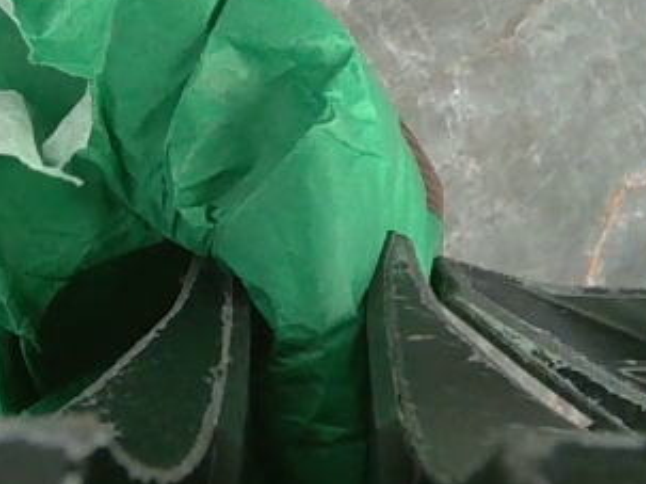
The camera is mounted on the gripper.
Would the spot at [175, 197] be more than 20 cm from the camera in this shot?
No

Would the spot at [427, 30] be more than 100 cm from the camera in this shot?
No

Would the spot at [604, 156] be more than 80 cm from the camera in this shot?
No

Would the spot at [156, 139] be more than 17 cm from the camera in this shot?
No

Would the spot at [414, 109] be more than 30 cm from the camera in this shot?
Yes

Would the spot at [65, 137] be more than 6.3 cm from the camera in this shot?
Yes

